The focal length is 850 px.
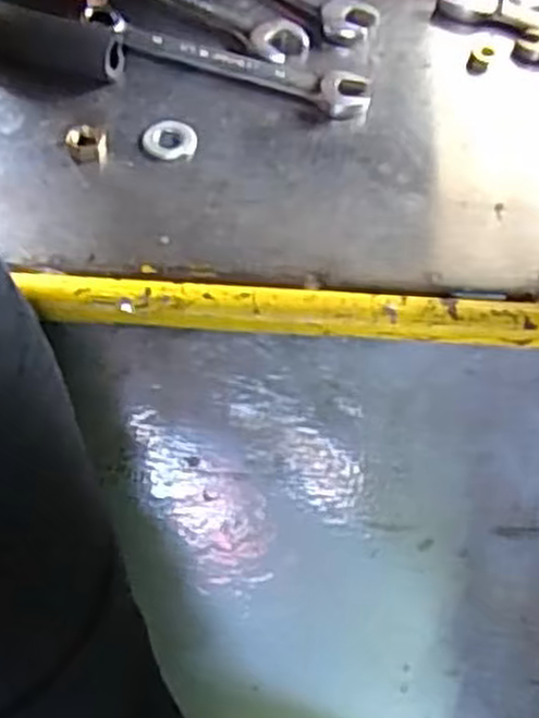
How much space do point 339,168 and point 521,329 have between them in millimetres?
97

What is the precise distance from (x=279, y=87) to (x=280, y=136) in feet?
0.09

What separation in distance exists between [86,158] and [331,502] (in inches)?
6.57

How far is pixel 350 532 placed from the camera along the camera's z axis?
1.137 ft

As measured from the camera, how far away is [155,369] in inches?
12.64

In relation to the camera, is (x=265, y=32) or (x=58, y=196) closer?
(x=58, y=196)

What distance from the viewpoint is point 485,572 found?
0.36m

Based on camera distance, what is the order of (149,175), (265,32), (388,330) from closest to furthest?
(388,330)
(149,175)
(265,32)

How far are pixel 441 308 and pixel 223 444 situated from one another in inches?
3.85

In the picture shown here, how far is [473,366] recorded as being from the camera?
330mm

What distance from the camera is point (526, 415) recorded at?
33.8 cm

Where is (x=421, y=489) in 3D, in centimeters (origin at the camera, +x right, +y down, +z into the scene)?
(6.0, 5.2, 34.5)

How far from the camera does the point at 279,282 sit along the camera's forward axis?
1.024 ft

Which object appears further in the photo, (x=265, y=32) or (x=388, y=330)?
(x=265, y=32)

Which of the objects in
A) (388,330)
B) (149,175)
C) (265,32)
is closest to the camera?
(388,330)

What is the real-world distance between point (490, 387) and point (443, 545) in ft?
0.23

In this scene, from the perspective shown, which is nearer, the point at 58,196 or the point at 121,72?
the point at 58,196

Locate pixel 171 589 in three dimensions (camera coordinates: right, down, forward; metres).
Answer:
(-0.040, 0.093, 0.343)

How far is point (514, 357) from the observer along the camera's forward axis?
330mm

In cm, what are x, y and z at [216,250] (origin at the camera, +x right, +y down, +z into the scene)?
(-2.0, -4.1, 31.6)

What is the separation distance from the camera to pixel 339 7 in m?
0.39

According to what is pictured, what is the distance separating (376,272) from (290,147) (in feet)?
0.23

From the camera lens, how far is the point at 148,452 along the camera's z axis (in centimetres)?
32.9
